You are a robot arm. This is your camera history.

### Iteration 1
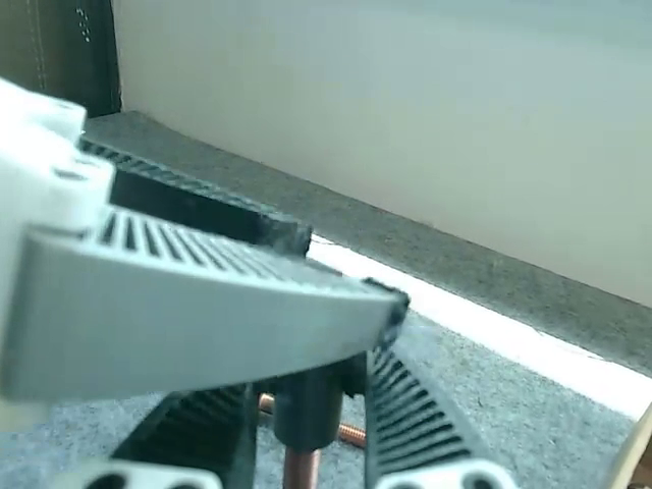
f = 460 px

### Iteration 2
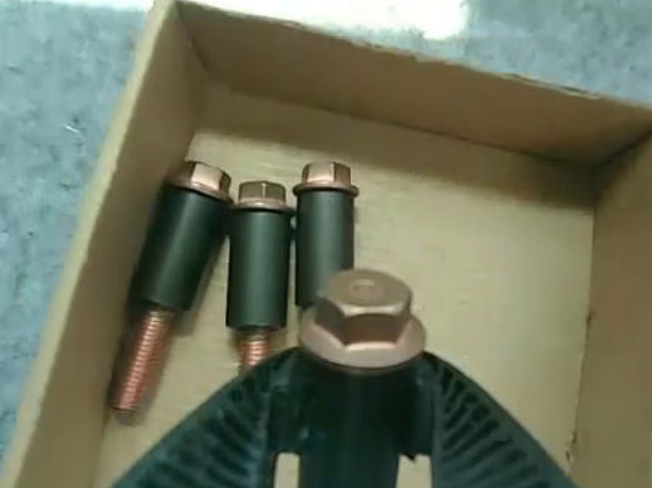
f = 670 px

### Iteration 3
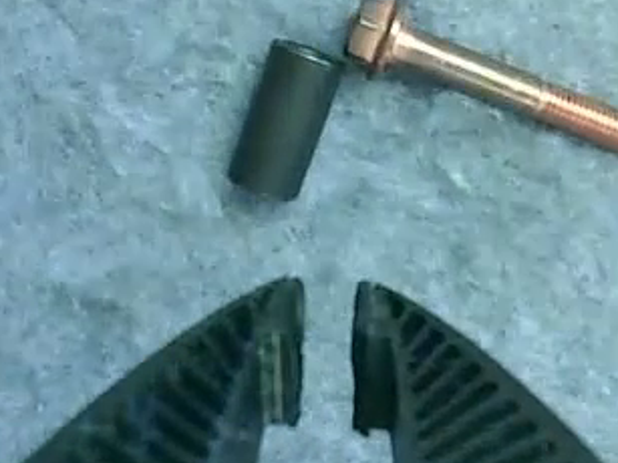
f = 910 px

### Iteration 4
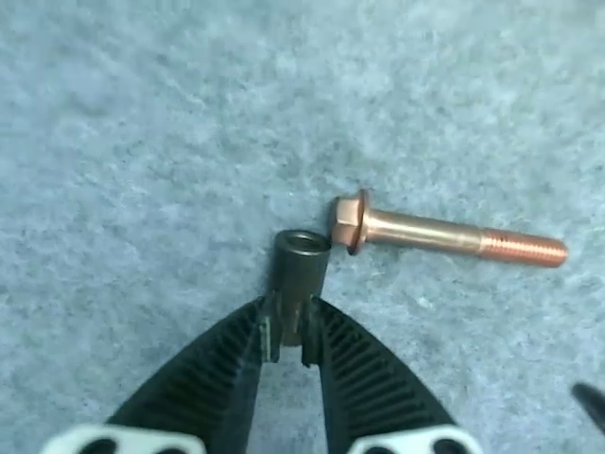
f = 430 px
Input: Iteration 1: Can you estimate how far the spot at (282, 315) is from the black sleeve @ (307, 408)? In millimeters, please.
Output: ~46 mm
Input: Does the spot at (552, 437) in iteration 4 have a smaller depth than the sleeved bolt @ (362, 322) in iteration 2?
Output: no
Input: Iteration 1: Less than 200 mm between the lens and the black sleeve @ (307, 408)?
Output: yes
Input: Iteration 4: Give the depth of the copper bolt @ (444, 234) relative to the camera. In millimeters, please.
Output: ~131 mm
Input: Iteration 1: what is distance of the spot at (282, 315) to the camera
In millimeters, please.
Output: ~73 mm
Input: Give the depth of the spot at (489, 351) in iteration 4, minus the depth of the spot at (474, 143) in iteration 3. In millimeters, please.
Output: -64 mm
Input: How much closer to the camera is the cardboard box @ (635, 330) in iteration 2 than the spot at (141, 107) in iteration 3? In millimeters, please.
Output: 32 mm
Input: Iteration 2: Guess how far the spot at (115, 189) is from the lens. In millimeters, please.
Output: ~179 mm
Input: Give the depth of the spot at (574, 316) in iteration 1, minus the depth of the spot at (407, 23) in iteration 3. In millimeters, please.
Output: 193 mm
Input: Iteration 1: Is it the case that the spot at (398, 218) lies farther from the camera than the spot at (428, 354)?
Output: yes
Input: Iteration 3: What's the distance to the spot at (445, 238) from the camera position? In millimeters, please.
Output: ~224 mm
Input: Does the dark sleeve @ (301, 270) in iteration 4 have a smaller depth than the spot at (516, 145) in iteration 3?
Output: yes
